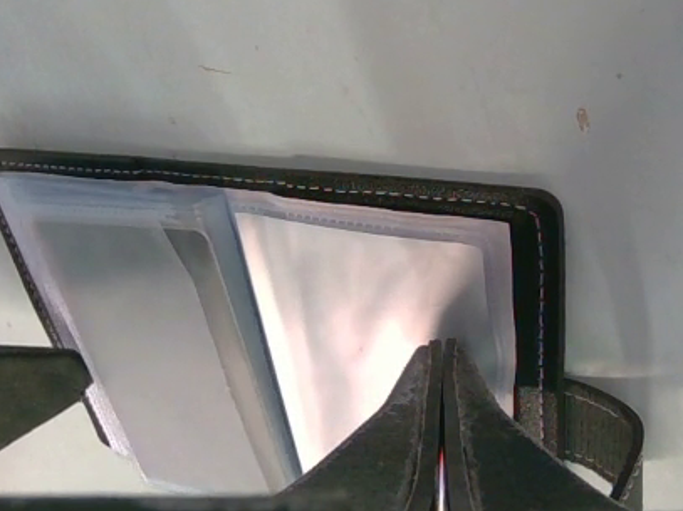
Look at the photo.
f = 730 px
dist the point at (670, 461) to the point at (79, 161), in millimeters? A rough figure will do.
It comes to 153 millimetres.
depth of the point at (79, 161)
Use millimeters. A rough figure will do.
Approximately 188 millimetres.
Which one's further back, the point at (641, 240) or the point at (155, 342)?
It would be the point at (155, 342).
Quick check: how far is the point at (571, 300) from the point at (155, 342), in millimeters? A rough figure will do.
~109 millimetres
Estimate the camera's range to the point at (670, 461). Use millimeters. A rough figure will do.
The camera is 137 millimetres from the point at (670, 461).
